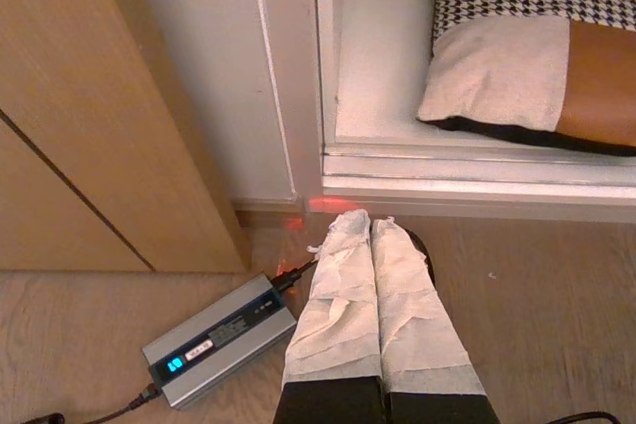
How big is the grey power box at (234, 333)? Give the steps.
Physical span ≈ 21.3 cm
Endpoints: (155, 383), (284, 302)
Span in pixels = √((284 − 155)² + (383 − 302)²) = 152 px
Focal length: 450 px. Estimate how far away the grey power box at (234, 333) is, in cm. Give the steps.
Distance = focal length × physical span ÷ span in pixels = 450 × 21.3 ÷ 152 = 63.1 cm
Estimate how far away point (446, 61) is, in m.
0.70
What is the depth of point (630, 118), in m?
0.65
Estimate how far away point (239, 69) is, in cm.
49.4
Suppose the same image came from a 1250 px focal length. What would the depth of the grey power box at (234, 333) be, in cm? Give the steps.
Distance = focal length × physical span ÷ span in pixels = 1250 × 21.3 ÷ 152 = 175.2 cm
